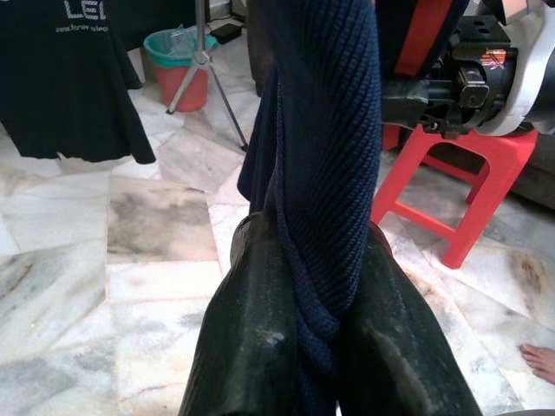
| farther from lens, point (479, 282) or point (426, 53) | point (479, 282) |
| lens-to-point (61, 215) distance | 1031 mm |
| point (486, 246) depth | 1134 mm |
| lens-to-point (199, 276) distance | 945 mm |
